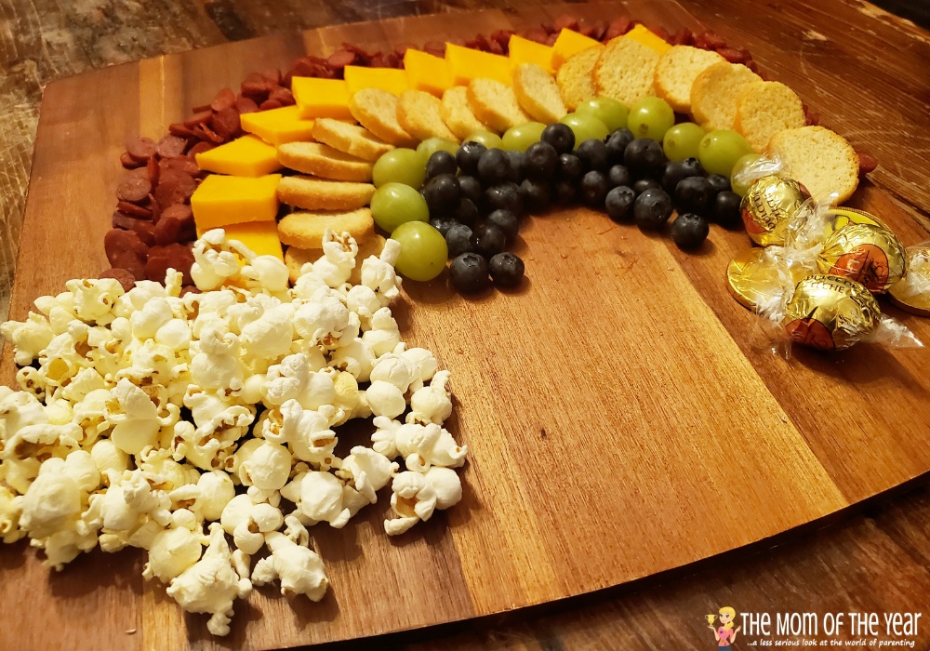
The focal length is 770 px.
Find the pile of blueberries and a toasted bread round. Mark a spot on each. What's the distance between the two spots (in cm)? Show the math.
Pile of blueberries: pixel (561, 179), depth ≈ 34.8 cm
Toasted bread round: pixel (317, 253), depth ≈ 31.8 cm
Difference across the image ≈ 11.1 cm
Depth difference = 34.8 - 31.8 = 3.0 cm
Straight-line distance = sqrt(difference across the image^2 + depth difference^2) = sqrt(11.1^2 + 3.0^2) = 11.5 cm
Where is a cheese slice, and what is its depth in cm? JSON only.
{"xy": [477, 65], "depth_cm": 38.5}
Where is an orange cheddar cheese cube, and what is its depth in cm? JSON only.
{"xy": [234, 201], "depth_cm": 31.1}
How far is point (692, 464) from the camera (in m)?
0.270
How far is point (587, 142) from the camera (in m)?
0.347
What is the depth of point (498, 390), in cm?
28.8
